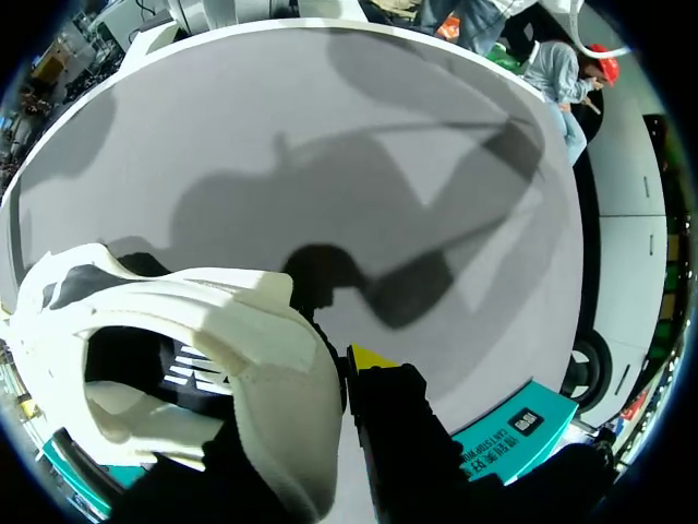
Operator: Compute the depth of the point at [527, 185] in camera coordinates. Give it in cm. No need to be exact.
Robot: About 27 cm.
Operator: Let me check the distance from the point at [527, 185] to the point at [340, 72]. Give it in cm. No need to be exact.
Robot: About 32 cm.
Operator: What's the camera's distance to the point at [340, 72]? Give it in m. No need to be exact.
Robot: About 0.20 m.
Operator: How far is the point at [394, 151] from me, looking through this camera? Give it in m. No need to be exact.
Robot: About 0.21 m.
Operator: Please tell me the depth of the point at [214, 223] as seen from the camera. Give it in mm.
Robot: About 181 mm.
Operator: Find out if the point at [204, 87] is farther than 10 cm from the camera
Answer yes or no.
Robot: Yes.
